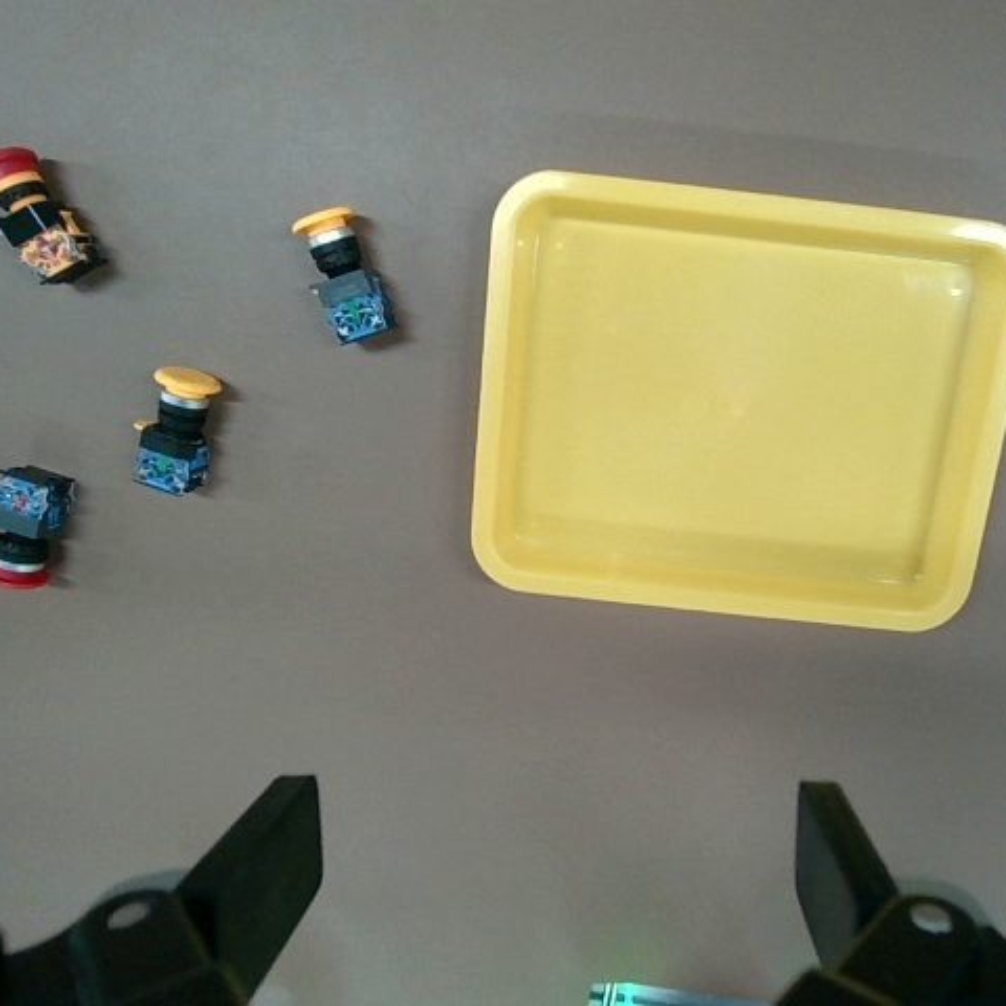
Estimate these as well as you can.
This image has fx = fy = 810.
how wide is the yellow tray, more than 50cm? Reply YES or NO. NO.
